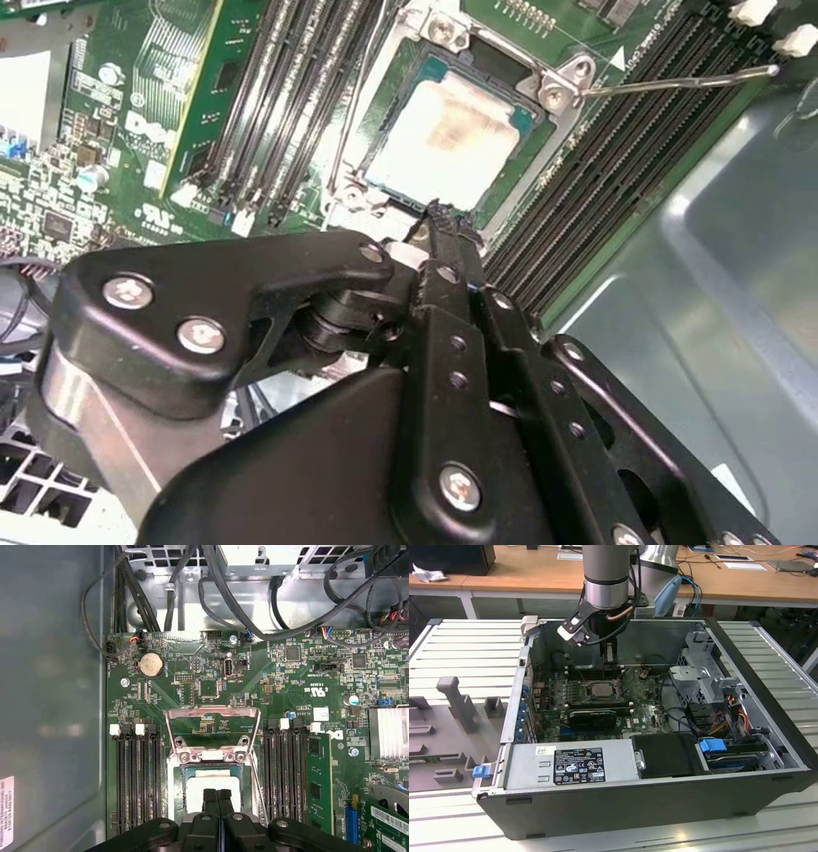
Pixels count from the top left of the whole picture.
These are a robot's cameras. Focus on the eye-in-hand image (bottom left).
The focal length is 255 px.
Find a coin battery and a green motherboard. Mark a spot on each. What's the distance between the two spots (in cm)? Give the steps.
Coin battery: pixel (151, 664), depth ≈ 21.4 cm
Green motherboard: pixel (211, 682), depth ≈ 21.9 cm
Difference in the image plane ≈ 5.2 cm
Depth difference = 21.9 − 21.4 = 0.5 cm
Total distance = √(difference in the image plane² + depth difference²) = √(5.2² + 0.5²) = 5.2 cm
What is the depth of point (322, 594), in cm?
23.6
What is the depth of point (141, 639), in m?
0.21
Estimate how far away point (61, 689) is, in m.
0.15
